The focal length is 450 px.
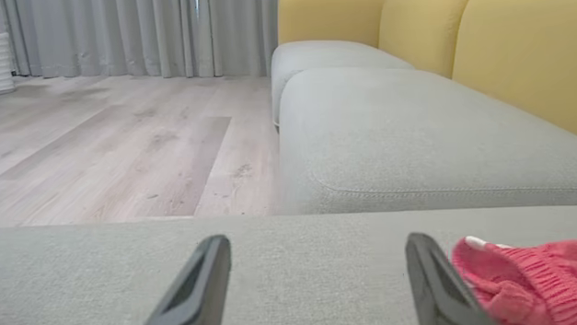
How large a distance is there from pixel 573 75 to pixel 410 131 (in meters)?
0.441

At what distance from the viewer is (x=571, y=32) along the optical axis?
0.946 metres

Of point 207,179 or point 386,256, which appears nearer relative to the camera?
point 386,256

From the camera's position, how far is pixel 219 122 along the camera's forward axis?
2265mm

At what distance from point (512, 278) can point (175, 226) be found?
0.963 feet

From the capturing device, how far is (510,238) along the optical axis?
36.9 centimetres

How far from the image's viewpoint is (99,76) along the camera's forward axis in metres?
3.596

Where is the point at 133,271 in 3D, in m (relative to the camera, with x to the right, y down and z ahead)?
(-0.115, 0.082, 0.336)

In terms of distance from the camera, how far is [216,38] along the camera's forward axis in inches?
141.09

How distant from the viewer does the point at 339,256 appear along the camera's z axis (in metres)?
0.347

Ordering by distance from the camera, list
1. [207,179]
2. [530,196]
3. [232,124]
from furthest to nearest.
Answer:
[232,124] > [207,179] > [530,196]

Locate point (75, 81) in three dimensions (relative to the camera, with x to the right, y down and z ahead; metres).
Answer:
(-1.504, -0.564, 3.338)

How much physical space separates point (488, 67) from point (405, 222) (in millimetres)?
1097

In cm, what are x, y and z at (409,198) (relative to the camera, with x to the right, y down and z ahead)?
(16.5, 4.9, 60.2)

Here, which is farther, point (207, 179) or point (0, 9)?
point (0, 9)

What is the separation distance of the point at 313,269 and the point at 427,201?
0.325m

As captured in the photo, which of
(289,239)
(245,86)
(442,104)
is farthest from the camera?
(245,86)

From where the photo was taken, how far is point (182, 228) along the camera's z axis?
1.363 ft

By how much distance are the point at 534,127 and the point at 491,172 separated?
0.894 feet

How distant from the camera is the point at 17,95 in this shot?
292.1cm

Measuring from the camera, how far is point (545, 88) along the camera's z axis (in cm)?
102.7

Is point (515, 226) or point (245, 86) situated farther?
point (245, 86)

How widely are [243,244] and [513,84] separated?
3.481 ft
